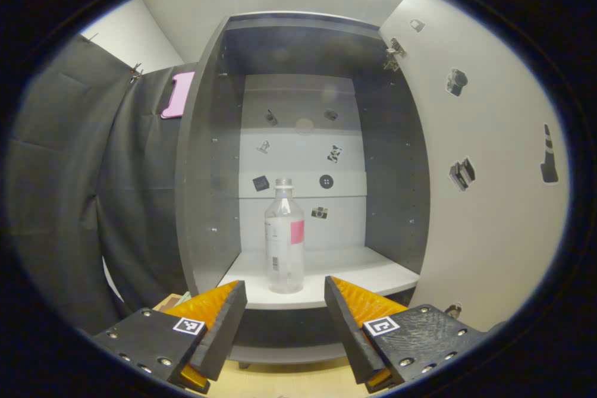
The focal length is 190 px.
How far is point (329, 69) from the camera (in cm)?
51.4
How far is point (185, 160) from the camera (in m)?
0.214
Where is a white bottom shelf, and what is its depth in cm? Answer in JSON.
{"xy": [369, 270], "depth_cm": 33.5}
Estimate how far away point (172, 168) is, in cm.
71.1
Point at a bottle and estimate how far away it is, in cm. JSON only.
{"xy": [284, 238], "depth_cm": 27.6}
